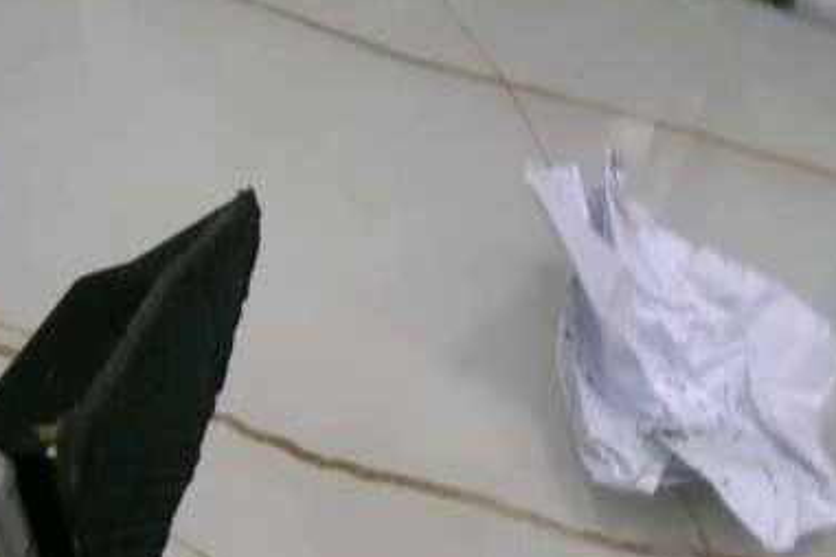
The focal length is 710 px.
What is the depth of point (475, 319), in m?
0.34
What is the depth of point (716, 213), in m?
0.42
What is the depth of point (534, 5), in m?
0.61
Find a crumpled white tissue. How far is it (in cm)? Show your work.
Pixel: (692, 358)
Edge pixels: (564, 375), (832, 327)
Apparent span = √((832 − 564)² + (375 − 327)²) = 272 px
True span ≈ 11.5 cm
Distance from the camera = focal length × true span / apparent span = 710 × 11.5 / 272 = 30.0 cm
